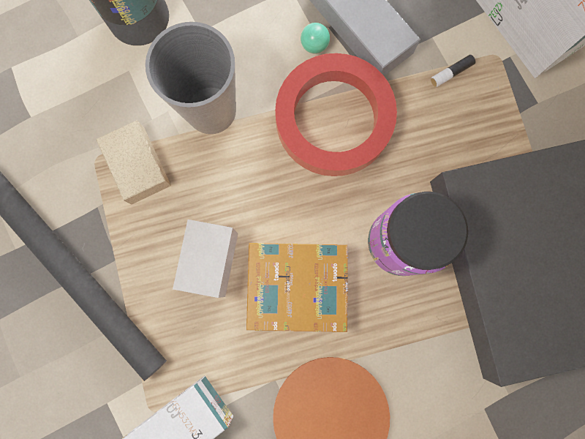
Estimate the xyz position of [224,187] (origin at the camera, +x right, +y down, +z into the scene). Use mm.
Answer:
(-64, -30, 481)

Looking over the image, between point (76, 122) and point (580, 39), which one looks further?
point (76, 122)

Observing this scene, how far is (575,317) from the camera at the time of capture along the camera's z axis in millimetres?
424

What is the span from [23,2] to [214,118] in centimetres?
24.6

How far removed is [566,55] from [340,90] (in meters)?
0.21

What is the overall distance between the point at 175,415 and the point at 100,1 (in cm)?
34.2

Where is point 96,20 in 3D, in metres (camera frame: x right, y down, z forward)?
(-0.191, -0.193, 0.503)

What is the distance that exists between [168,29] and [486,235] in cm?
30.4

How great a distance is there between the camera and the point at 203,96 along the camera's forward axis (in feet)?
1.60

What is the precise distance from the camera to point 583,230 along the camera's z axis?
433 millimetres

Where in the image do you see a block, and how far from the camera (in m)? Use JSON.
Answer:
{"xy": [205, 259], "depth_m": 0.427}

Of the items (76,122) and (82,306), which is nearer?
(82,306)

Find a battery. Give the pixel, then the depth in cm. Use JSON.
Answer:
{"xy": [453, 70], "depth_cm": 48.5}

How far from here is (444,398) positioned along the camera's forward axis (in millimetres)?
456

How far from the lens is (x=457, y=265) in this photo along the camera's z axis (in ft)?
1.50

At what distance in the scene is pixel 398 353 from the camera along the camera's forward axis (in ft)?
1.51

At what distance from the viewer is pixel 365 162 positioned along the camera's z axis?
0.46 m

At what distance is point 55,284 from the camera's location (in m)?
0.47
